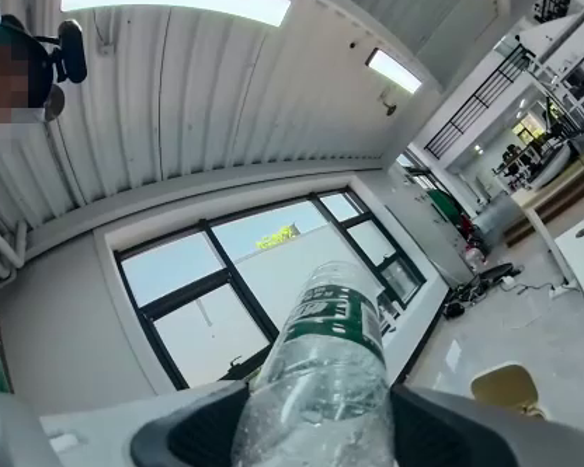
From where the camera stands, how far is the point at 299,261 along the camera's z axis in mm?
2477

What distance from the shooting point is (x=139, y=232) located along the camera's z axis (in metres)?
1.809

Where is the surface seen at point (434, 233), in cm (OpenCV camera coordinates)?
(210.2, -8.0, 276.8)

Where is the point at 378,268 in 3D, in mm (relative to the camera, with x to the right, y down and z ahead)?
(1243, 479, 2860)

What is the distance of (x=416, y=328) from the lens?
2.000 m

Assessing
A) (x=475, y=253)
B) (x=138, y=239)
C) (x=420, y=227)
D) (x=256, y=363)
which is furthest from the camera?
(x=420, y=227)

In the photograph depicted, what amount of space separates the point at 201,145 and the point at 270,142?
804mm

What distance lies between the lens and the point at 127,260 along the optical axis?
1793 millimetres

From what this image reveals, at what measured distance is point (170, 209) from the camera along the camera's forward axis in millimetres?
1912

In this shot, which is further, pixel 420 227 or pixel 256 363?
pixel 420 227

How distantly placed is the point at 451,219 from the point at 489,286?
6.841 ft

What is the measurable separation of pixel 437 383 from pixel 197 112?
117.02 inches

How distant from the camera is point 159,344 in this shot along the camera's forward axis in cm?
140.6

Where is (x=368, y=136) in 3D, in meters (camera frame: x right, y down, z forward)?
(1.266, -1.719, 3.493)

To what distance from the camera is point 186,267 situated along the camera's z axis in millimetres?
1972

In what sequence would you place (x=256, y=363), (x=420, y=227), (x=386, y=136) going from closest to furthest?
1. (x=256, y=363)
2. (x=420, y=227)
3. (x=386, y=136)

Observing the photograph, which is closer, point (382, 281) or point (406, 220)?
point (382, 281)

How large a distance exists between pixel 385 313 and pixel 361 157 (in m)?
2.958

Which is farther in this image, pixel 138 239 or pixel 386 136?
pixel 386 136

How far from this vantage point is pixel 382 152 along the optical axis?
4240 mm

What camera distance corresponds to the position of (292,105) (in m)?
2.201

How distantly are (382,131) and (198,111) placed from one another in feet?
10.319

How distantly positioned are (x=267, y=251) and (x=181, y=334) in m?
1.233
